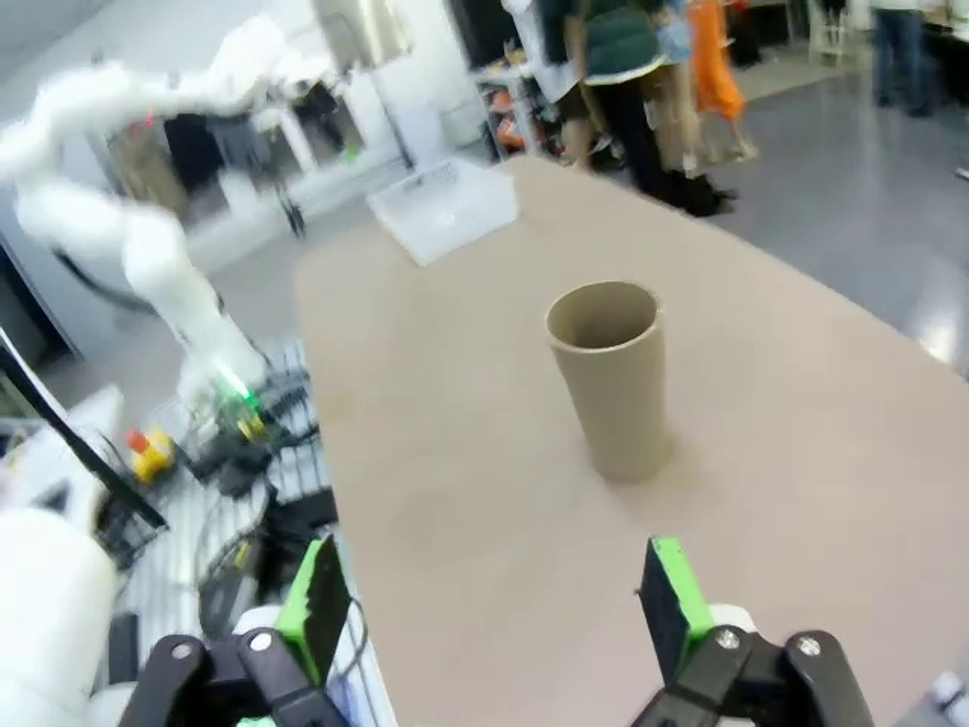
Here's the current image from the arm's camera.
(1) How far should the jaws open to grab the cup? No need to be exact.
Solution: 0.07 m
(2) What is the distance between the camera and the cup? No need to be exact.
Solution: 0.37 m
